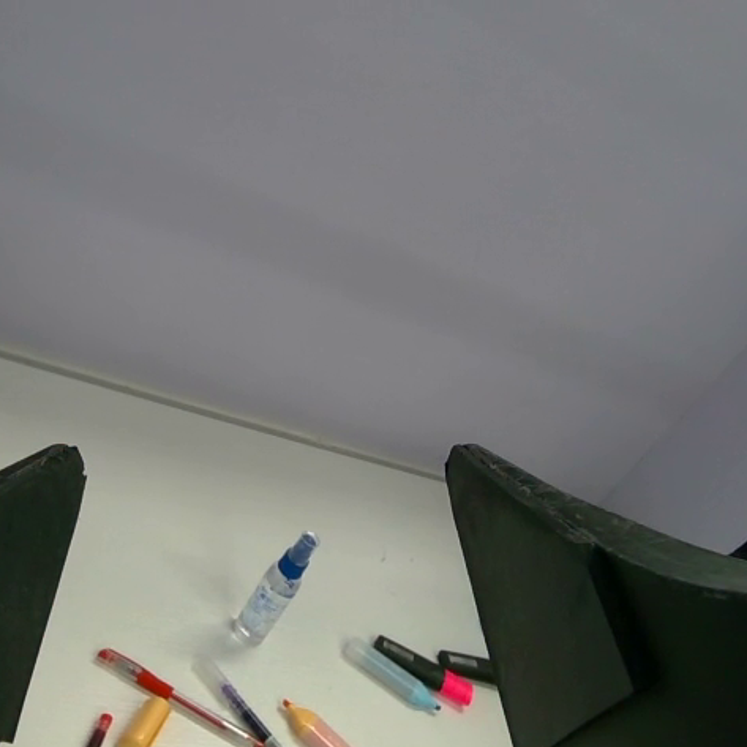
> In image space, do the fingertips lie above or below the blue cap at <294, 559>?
above
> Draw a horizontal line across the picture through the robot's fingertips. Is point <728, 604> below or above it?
below
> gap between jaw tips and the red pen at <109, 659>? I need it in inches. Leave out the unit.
16.1
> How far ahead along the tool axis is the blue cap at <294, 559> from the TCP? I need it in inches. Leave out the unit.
5.2
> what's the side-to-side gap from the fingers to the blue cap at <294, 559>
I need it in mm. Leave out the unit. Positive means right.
12
